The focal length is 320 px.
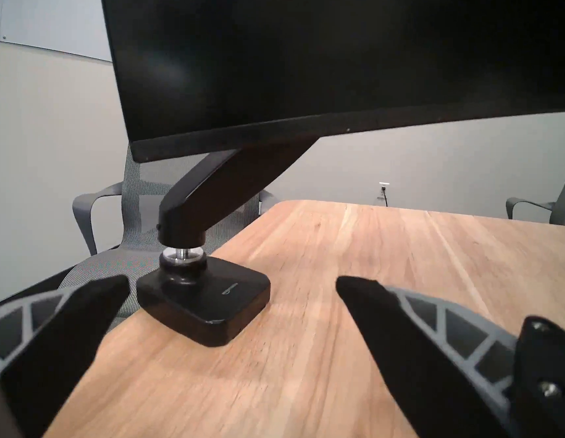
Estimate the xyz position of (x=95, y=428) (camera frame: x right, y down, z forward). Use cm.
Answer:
(-10.1, 11.9, 15.5)

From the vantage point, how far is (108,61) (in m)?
1.588

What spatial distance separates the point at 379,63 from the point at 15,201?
5.248 ft

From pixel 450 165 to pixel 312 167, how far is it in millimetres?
1017

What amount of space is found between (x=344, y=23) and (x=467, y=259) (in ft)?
1.310

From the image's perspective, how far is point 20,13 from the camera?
3.357ft

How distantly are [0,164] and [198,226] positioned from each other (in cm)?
140.5

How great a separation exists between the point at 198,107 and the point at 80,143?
5.583 ft

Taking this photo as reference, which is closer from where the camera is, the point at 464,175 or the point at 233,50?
the point at 233,50

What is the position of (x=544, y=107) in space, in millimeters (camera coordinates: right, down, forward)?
(200, -81, 222)

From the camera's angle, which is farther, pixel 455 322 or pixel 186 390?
pixel 186 390

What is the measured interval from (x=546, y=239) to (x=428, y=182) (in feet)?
6.535

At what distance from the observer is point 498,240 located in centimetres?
55.6

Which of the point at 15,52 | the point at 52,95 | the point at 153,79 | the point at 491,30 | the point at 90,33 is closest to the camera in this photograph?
the point at 153,79

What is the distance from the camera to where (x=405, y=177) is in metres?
2.482

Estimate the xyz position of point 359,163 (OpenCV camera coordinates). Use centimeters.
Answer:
(61.4, -42.9, 253.8)

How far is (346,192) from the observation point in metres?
2.626

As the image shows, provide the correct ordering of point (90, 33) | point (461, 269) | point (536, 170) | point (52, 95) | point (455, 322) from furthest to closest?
point (536, 170)
point (90, 33)
point (52, 95)
point (461, 269)
point (455, 322)

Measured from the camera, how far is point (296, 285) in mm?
349

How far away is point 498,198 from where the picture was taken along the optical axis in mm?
2350

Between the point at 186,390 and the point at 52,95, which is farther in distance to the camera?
the point at 52,95

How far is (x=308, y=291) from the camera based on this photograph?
0.338 m

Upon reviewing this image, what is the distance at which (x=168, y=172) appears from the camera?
1.092 m
